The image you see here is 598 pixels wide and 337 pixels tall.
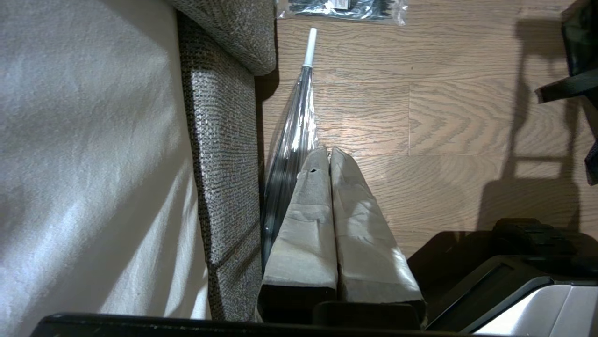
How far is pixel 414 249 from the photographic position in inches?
22.11

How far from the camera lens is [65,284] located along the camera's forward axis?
112 millimetres

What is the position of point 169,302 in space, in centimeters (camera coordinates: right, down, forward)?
(-7.7, 7.8, 18.7)

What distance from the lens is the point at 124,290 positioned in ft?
0.484

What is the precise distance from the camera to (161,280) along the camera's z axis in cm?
17.9

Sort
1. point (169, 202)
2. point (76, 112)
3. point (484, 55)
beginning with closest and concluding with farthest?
1. point (76, 112)
2. point (169, 202)
3. point (484, 55)

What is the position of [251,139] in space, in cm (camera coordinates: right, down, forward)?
(-5.9, -4.5, 39.8)

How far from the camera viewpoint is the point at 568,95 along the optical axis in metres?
0.496

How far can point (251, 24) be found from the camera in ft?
0.900

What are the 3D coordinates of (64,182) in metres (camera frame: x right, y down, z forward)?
(-0.087, 0.003, 0.115)

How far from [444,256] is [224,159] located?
1.543ft

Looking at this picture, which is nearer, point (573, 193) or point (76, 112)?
point (76, 112)

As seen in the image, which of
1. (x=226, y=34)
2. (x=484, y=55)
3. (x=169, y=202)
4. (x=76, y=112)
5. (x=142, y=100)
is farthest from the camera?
(x=484, y=55)

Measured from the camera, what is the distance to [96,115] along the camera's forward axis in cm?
13.3

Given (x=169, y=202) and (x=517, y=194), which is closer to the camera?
(x=169, y=202)

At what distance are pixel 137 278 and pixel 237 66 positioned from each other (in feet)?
0.809

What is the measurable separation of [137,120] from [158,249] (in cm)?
7.4

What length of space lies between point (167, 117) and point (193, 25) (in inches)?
3.37

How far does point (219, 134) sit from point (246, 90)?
0.131 metres

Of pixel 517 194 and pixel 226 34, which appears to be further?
pixel 517 194

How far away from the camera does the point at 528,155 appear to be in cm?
53.3

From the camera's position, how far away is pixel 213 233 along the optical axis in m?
0.263
